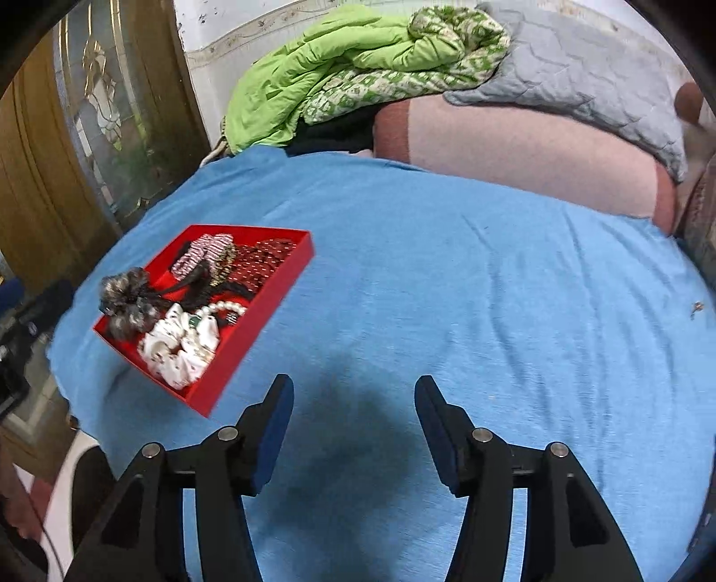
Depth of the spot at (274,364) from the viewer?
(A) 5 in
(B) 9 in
(B)

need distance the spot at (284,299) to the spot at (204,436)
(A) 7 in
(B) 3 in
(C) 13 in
(A)

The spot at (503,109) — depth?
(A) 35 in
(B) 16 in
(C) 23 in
(B)

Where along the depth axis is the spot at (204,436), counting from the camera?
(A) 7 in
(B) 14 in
(A)

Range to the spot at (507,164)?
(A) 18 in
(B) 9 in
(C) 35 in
(A)

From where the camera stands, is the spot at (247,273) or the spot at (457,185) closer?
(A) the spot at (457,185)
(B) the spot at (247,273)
(B)

